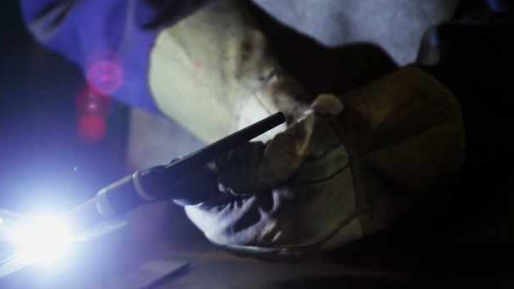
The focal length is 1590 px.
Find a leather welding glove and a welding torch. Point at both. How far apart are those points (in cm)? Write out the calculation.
Leather welding glove: at (338, 170), depth: about 160.3 cm
Welding torch: at (161, 178), depth: about 147.2 cm
Gap in the image plane: about 18.5 cm
Depth gap = 160.3 - 147.2 = 13.1 cm
Straight-line distance = sqrt(gap in the image plane^2 + depth gap^2) = sqrt(18.5^2 + 13.1^2) = 22.7 cm
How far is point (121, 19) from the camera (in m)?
2.031
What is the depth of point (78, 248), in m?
1.532
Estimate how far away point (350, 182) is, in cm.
161.8
